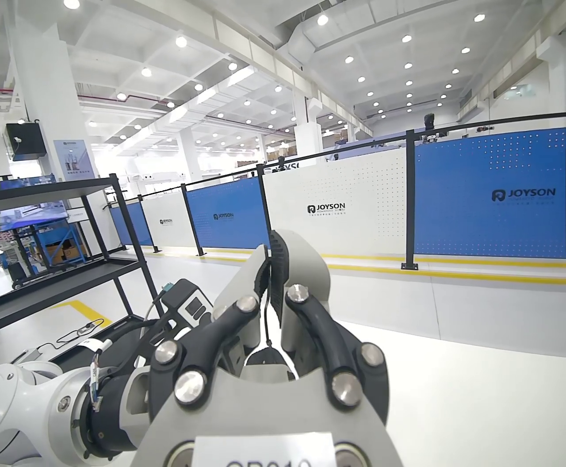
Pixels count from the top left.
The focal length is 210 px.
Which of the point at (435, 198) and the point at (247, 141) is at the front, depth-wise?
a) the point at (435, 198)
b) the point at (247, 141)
a
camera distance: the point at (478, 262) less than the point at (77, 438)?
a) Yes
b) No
b
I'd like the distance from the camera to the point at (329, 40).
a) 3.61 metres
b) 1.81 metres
a
